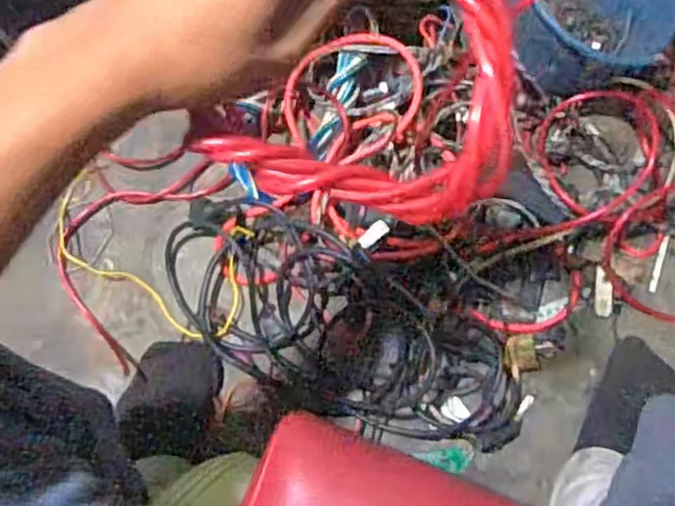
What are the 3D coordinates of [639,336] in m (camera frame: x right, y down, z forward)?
(0.318, 0.088, 0.758)

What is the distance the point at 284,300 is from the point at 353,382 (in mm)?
112

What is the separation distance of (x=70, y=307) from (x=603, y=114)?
619 millimetres

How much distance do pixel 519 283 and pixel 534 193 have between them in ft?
0.31

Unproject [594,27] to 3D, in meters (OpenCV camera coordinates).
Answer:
(0.282, -0.248, 0.790)

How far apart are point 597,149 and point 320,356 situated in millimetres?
373

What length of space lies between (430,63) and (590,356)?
348 millimetres

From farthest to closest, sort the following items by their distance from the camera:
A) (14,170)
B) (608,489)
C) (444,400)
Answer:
1. (444,400)
2. (608,489)
3. (14,170)

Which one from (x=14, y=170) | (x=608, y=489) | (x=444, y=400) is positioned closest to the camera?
(x=14, y=170)

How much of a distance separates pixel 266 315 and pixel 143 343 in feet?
0.44

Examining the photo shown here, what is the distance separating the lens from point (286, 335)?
29.74 inches

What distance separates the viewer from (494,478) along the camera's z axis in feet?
2.39

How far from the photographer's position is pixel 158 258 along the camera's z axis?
0.79 m

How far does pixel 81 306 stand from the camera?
0.78 meters

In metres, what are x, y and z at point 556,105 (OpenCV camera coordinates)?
(0.235, -0.159, 0.775)

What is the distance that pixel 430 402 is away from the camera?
0.73 metres

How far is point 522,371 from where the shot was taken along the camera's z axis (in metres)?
0.74

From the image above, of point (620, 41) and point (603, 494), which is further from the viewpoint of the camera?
point (620, 41)

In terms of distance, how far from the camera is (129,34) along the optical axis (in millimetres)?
271

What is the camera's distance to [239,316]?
76.5cm

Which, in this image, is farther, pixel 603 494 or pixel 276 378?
pixel 276 378

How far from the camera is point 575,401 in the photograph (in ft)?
2.44

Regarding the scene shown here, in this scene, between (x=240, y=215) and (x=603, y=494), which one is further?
(x=240, y=215)
